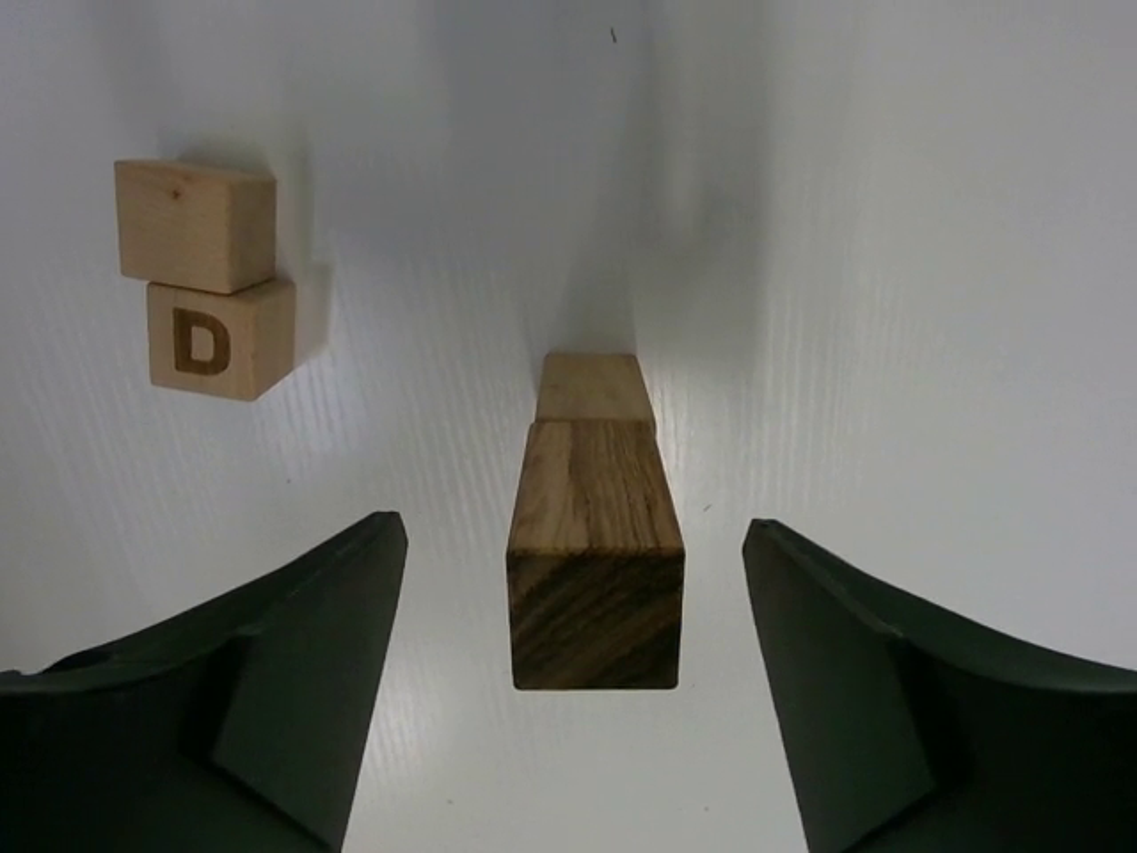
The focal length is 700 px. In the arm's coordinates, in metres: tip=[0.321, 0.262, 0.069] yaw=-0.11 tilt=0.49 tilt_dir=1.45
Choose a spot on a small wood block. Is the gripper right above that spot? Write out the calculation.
Small wood block: pixel (581, 386)
Spot straight below the gripper: (568, 536)
Offset right in the image ≈ 0.004 m
Offset up in the image ≈ 0.018 m
Image right, in the arm's axes = (cos(yaw), sin(yaw)) = (cos(-0.11), sin(-0.11)) = (0.994, -0.110)
Image up, in the arm's axes = (-sin(yaw), cos(yaw)) = (0.110, 0.994)
Move = offset right · image right + offset up · image up = 0.004 · (0.994, -0.110) + 0.018 · (0.110, 0.994) = (0.006, 0.017) m
Goal = tip + move = (0.321, 0.262) + (0.006, 0.017) = (0.327, 0.279) m
Distance to move = √(0.006² + 0.017²) = 0.018 m
Lined up (within 0.02 m)? 0.018 < 0.02, so yes
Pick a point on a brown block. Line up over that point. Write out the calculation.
Brown block: pixel (594, 558)
Spot straight below the gripper: (568, 536)
Offset right in the image ≈ 0.004 m
Offset up in the image ≈ 0.015 m, after correcting for the viewing angle (in raw pixels, the point is below the landing spot)
Image right, in the arm's axes = (cos(yaw), sin(yaw)) = (cos(-0.11), sin(-0.11)) = (0.994, -0.110)
Image up, in the arm's axes = (-sin(yaw), cos(yaw)) = (0.110, 0.994)
Move = offset right · image right + offset up · image up = 0.004 · (0.994, -0.110) + 0.015 · (0.110, 0.994) = (0.006, 0.014) m
Goal = tip + move = (0.321, 0.262) + (0.006, 0.014) = (0.327, 0.276) m
Distance to move = √(0.006² + 0.014²) = 0.015 m
Lined up before the move (within 0.02 m)? 0.015 < 0.02, so yes
